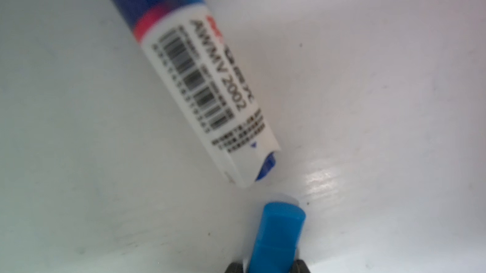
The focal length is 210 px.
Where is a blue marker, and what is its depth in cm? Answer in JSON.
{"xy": [224, 130], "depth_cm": 5.2}
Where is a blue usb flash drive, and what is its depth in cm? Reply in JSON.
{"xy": [282, 220], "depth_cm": 8.0}
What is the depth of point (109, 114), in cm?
6.3
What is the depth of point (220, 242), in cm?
8.8
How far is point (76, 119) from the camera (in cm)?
6.3
